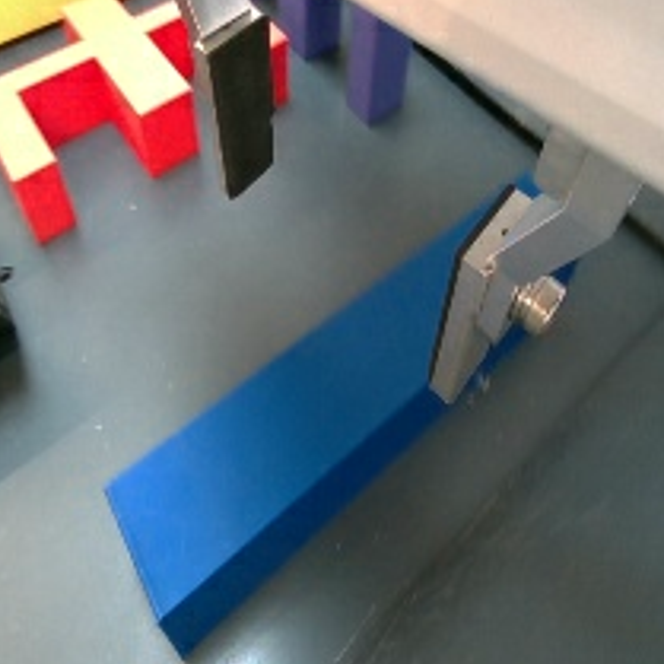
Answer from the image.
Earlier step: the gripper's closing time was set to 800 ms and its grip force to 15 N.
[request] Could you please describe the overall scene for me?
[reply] A gripper with two dark-padded fingers is positioned over a dark grey surface, with a long blue block lying beneath it. A red shape with pale top faces is at the upper left, and purple upright pieces are near the top. A bit of yellow is also visible in the top left corner.
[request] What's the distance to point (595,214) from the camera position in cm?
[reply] About 9.1 cm.
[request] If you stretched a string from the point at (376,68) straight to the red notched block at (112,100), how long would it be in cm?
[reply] About 14.9 cm.
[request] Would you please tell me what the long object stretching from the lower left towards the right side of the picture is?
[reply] A long blue block
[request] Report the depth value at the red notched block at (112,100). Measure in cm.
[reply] About 27.7 cm.
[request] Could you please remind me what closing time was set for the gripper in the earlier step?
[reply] 800 ms
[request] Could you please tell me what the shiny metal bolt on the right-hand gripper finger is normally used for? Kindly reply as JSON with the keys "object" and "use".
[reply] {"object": "metal bolt", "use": "fastening parts together"}
